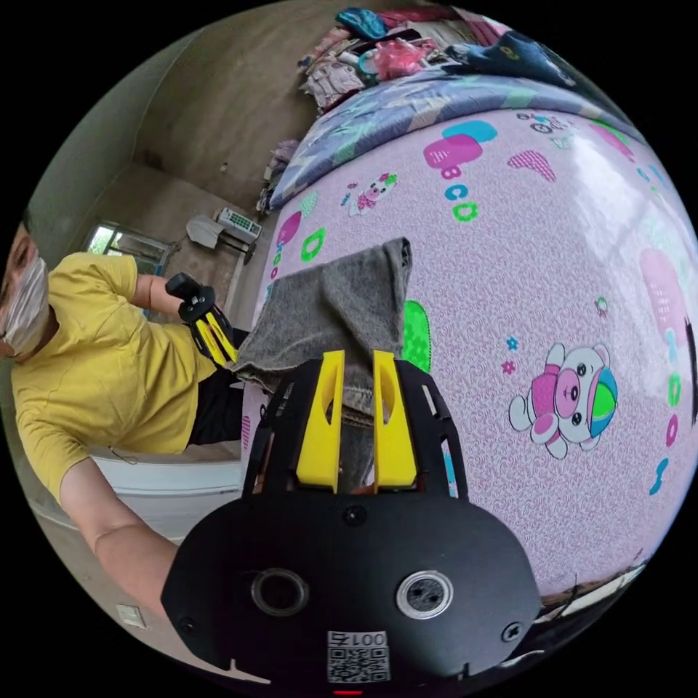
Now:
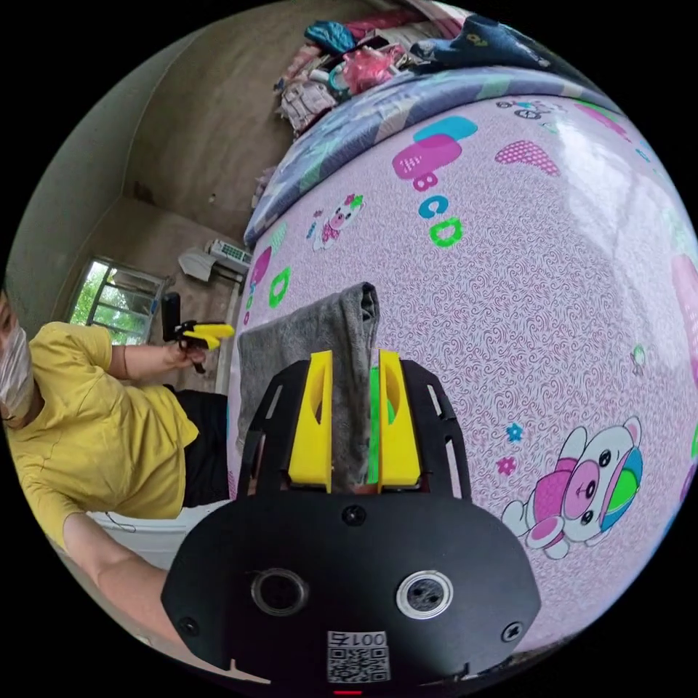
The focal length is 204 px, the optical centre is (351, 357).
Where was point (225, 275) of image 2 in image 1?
[232, 244]
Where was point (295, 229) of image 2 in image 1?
[328, 197]
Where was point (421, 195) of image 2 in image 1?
[447, 183]
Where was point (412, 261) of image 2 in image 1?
[439, 229]
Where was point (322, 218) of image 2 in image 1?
[357, 190]
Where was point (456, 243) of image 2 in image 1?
[473, 220]
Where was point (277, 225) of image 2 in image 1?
[306, 193]
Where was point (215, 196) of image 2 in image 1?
[227, 165]
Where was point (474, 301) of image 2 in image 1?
[483, 258]
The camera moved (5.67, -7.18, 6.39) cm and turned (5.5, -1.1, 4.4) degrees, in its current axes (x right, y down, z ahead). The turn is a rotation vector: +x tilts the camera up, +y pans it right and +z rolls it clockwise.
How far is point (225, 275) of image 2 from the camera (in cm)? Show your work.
Match in image 1: (232, 244)
Lens distortion: too large to triangulate
Depth ≈ 288.4 cm
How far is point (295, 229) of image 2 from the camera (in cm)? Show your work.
Match in image 1: (328, 197)
Lens distortion: too large to triangulate
Depth ≈ 46.3 cm
